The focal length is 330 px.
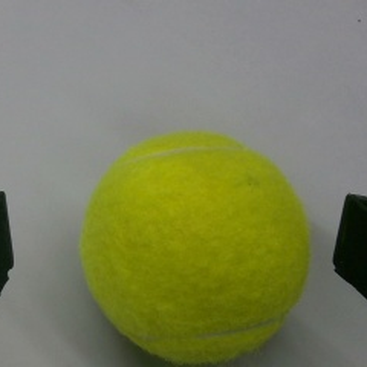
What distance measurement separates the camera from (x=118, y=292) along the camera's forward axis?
7.6 cm

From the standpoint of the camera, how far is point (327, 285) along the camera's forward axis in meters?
0.134

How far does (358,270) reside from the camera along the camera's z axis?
89 millimetres

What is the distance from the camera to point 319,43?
0.196 metres

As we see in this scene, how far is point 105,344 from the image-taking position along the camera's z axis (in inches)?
4.62

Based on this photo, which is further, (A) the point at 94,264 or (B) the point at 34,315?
(B) the point at 34,315

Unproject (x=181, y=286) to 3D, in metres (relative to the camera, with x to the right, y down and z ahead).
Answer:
(-0.001, 0.022, 0.072)

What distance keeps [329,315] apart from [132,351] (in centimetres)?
7.3

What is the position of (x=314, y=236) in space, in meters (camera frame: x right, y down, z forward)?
(0.053, 0.022, 0.143)

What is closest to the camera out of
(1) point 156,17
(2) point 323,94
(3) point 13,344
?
(3) point 13,344

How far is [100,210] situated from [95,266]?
0.047 ft

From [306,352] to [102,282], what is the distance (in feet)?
0.274

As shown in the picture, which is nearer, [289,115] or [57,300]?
[57,300]

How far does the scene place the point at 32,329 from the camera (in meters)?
0.117

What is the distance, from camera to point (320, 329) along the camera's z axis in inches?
4.99

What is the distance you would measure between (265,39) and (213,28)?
1.20 inches

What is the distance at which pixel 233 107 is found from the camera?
0.172m
